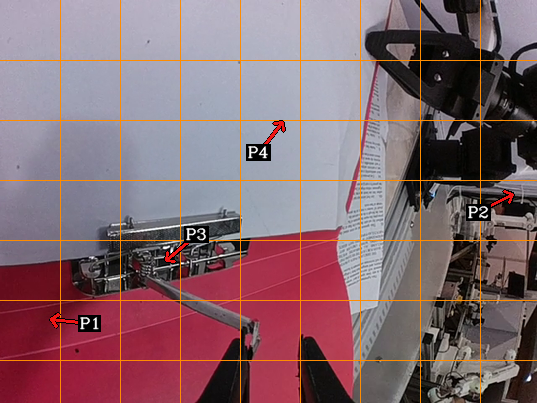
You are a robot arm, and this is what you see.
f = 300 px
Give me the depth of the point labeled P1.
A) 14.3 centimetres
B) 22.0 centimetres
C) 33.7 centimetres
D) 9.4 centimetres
D)

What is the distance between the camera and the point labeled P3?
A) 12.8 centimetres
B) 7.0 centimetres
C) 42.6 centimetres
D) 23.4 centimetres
A)

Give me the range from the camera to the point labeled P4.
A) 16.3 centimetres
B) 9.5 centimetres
A)

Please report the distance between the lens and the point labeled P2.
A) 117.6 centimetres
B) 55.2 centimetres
B)

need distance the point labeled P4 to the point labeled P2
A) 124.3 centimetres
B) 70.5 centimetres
B)

